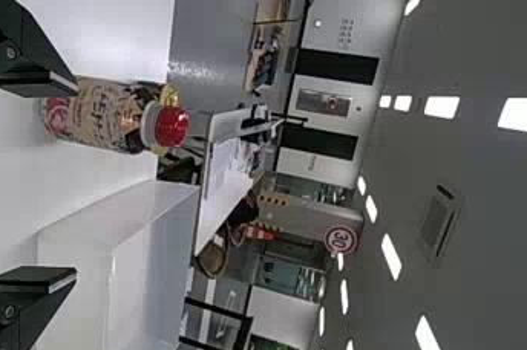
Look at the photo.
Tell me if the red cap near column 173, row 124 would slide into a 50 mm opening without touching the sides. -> yes
